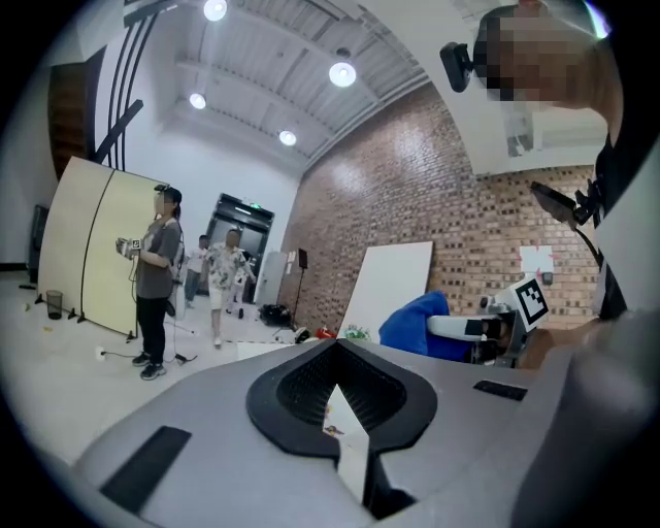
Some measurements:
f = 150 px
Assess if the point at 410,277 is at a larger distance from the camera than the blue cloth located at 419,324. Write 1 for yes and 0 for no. 1
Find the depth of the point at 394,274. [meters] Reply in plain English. Measured from the camera, the point at 394,274 is 1.67 metres away.
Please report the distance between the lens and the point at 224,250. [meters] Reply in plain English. By my estimate, the point at 224,250 is 2.05 metres from the camera.
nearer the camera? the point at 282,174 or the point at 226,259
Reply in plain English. Measured from the camera, the closer of the point at 282,174 and the point at 226,259 is the point at 226,259.
